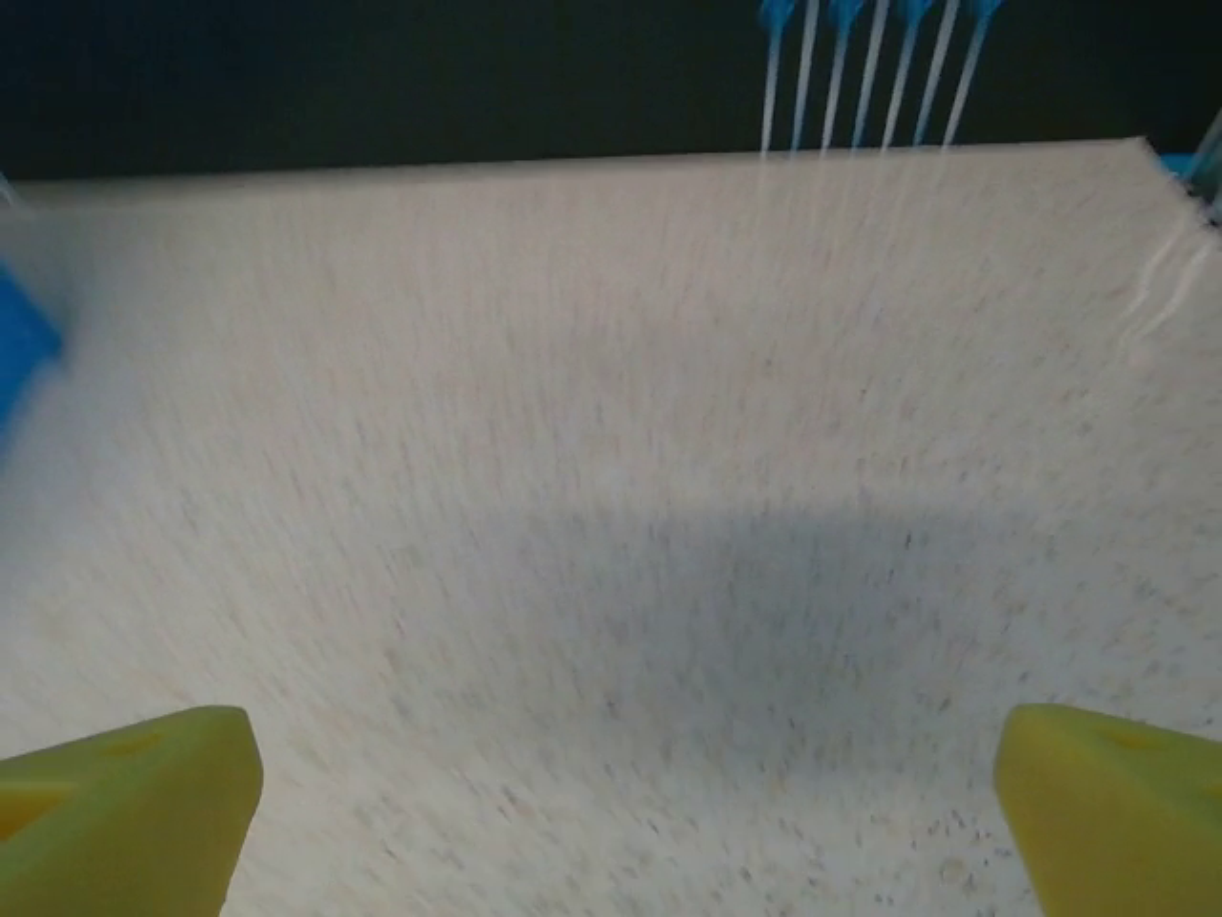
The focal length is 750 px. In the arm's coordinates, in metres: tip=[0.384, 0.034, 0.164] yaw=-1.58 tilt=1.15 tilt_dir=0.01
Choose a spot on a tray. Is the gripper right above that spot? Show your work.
Tray: pixel (20, 335)
Where the gripper would land: below the picture
Gap right in the picture ~ -0.300 m
Gap up in the picture ~ 0.247 m
Picture right, in the arm's axes = (cos(yaw), sin(yaw)) = (cos(-1.58), sin(-1.58)) = (-0.009, -1.000)
Picture up, in the arm's axes = (-sin(yaw), cos(yaw)) = (1.000, -0.009)
Move = gap right * picture right + gap up * picture up = -0.300 * (-0.009, -1.000) + 0.247 * (1.000, -0.009) = (0.250, 0.298) m
Goal = tip + move = (0.384, 0.034) + (0.250, 0.298) = (0.634, 0.332) m
Length of the move = sqrt(0.250**2 + 0.298**2) = 0.389 m
Lined up (within 0.02 m)? 0.389 >= 0.02, so no
